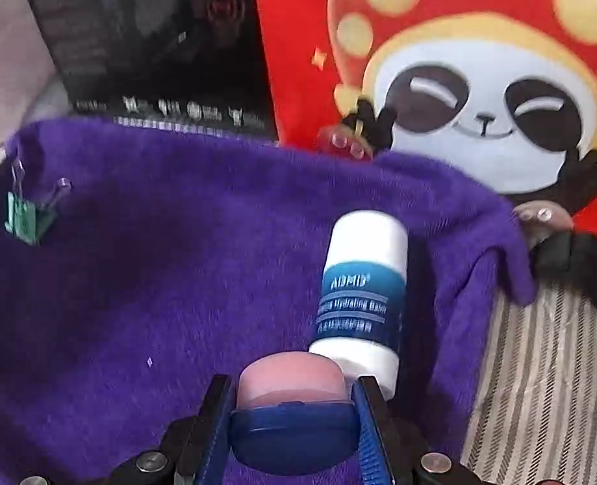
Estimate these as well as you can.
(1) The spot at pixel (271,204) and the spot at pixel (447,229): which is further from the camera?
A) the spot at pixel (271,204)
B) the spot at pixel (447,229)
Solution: A
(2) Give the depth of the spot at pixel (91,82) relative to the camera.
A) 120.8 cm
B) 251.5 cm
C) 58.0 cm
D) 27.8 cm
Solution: D
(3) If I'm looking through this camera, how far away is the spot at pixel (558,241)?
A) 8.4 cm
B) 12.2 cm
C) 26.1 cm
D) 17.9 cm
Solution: D
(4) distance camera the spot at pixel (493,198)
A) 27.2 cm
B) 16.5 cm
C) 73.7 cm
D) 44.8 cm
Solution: B
